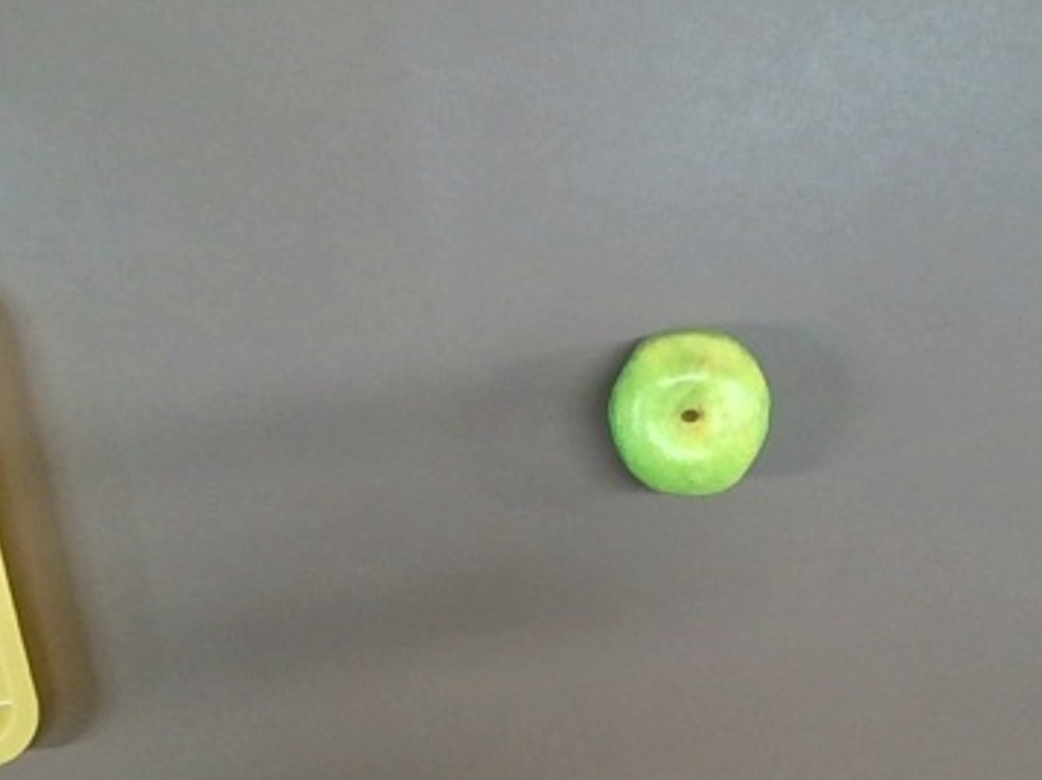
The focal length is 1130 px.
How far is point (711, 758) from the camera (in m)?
0.627
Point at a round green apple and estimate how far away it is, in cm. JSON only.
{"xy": [688, 400], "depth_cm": 51.2}
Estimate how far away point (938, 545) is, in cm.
59.5
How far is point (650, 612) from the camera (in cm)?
60.6
